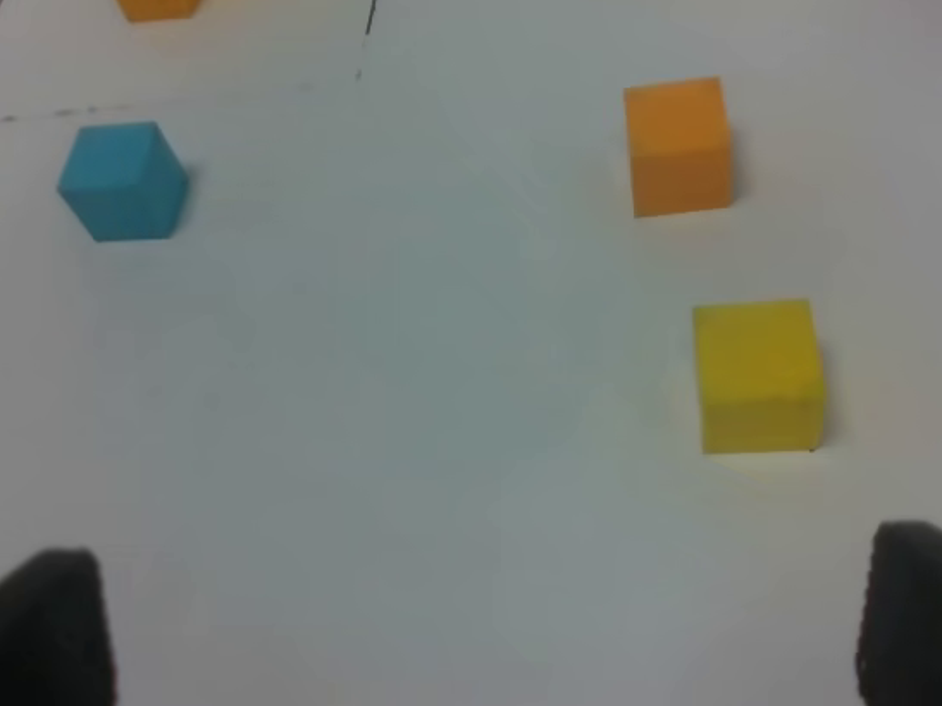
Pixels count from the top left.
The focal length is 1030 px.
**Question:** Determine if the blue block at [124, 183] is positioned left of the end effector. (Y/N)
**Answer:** Y

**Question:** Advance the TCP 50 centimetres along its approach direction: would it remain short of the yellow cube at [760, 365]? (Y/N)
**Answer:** N

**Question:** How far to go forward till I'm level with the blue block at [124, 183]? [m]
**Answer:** 0.373 metres

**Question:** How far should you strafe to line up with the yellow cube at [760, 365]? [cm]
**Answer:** 10.9 centimetres right

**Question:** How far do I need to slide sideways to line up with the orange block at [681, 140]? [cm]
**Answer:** 9.8 centimetres right

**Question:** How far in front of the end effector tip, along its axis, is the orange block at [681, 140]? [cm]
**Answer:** 32.5 centimetres

